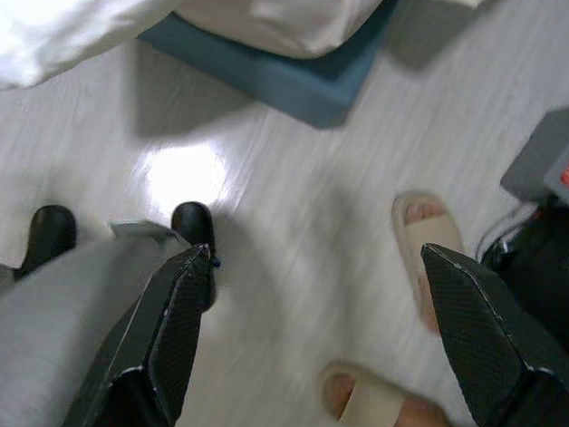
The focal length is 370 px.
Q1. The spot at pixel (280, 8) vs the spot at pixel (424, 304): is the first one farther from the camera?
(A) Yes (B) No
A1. (B) No

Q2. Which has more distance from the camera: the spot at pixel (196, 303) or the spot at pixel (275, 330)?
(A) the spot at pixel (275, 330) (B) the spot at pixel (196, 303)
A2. (A) the spot at pixel (275, 330)

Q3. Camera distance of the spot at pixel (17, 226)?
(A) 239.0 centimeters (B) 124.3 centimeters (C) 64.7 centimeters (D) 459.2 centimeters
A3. (C) 64.7 centimeters

